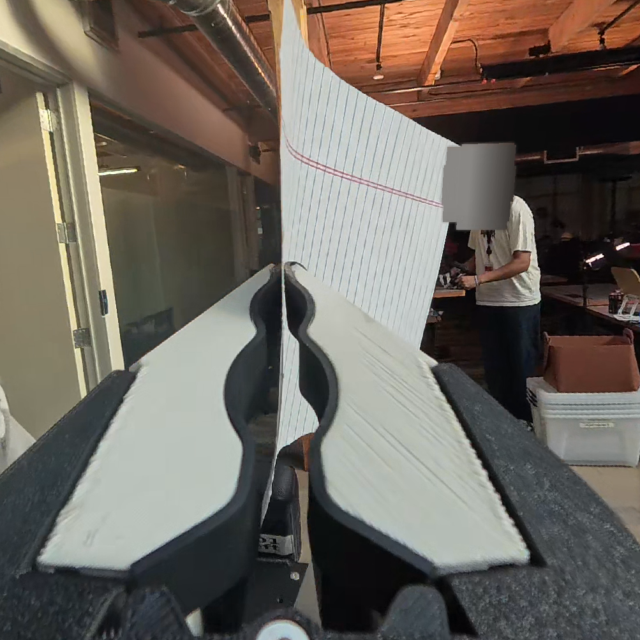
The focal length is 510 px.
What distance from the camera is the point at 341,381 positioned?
9.3 cm

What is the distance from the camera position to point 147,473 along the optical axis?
73 millimetres

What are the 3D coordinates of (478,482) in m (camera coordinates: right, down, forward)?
(0.022, 0.023, 0.076)

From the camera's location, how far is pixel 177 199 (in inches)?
182.80

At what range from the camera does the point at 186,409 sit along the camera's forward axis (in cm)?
8.5

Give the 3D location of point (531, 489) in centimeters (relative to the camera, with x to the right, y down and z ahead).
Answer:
(2.9, 2.4, 7.5)

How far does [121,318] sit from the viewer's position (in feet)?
11.108

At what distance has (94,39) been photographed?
310.7cm

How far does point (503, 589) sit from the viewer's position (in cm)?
6.3

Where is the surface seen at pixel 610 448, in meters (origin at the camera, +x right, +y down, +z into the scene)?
(1.610, 0.721, 3.001)

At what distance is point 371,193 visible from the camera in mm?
154

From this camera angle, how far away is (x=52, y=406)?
10.034 feet
